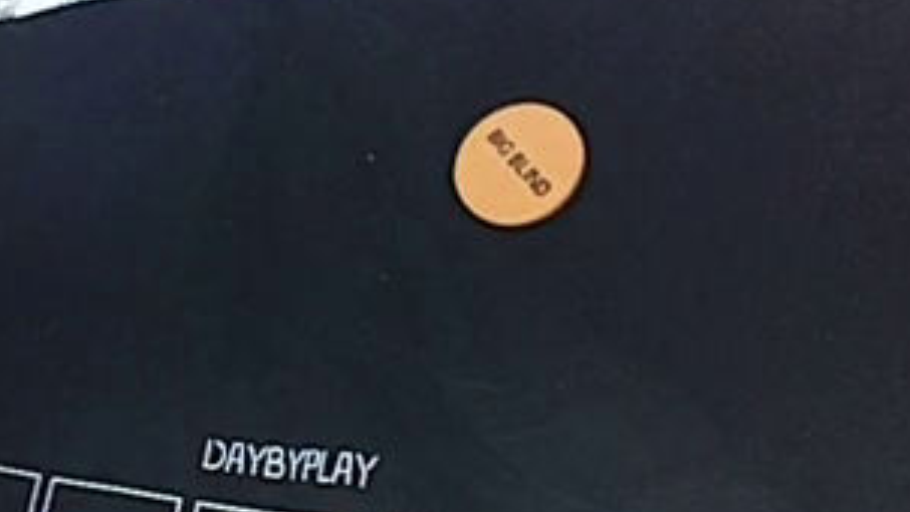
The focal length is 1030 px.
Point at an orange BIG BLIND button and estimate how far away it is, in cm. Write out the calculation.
Position in the image: (519, 161)
Edges: (472, 213), (566, 119)
Apparent size = √((566 − 472)² + (213 − 119)²) = 133 px
Real size ≈ 4.8 cm
Distance from the camera = focal length × real size ÷ apparent size = 1030 × 4.8 ÷ 133 = 37.2 cm
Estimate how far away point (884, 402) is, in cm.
28.0
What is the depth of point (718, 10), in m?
0.357
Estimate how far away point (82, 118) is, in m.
0.485
